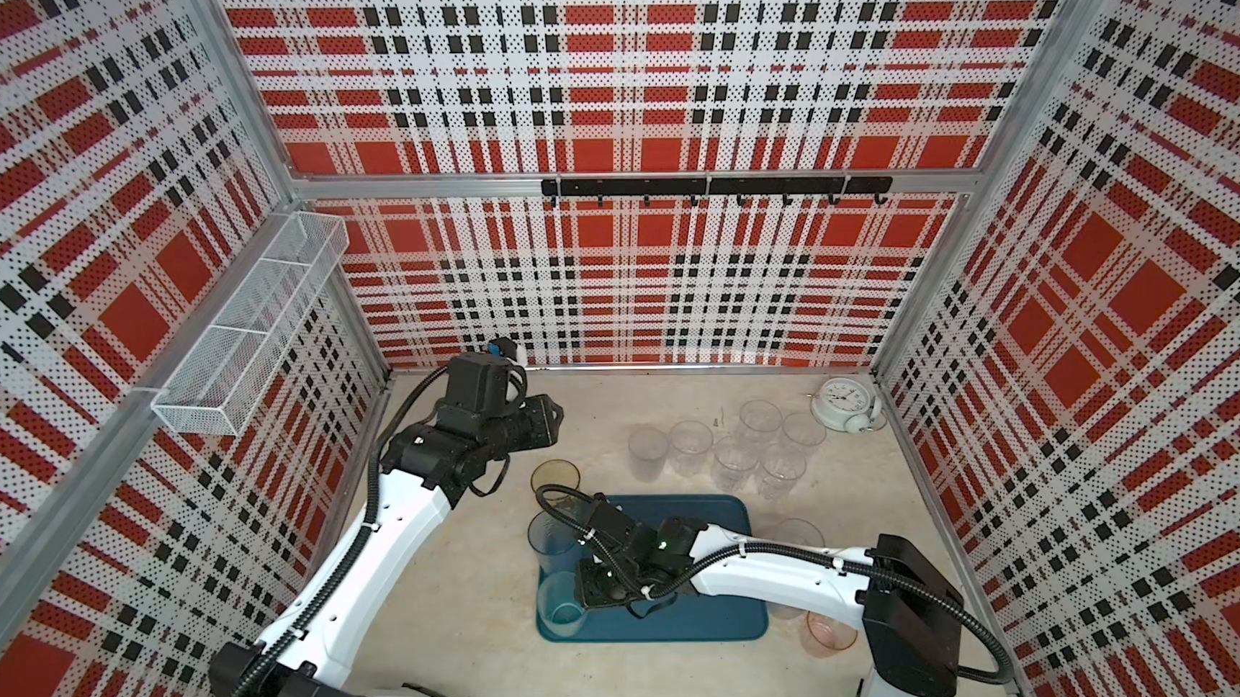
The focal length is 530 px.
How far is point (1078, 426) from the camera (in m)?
0.750
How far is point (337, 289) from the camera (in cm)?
105.3
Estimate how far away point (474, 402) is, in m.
0.547
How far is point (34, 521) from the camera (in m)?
0.513
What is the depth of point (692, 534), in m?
0.588
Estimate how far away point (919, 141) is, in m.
0.874
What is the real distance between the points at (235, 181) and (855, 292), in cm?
114.2
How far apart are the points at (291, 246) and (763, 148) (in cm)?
82.8
